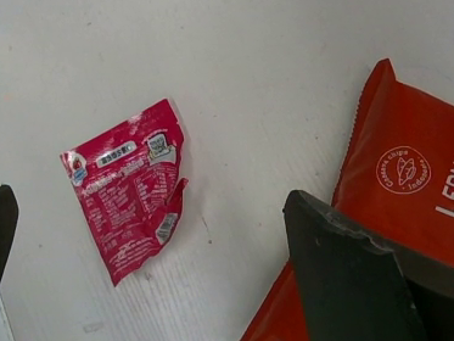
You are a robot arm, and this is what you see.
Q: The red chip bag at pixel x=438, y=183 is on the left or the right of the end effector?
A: Right, no doubt.
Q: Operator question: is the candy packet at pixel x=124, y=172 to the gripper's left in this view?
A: yes
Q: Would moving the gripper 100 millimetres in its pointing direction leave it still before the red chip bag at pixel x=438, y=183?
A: no
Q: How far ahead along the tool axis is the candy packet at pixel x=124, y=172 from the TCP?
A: 11.6 centimetres from the fingertips.
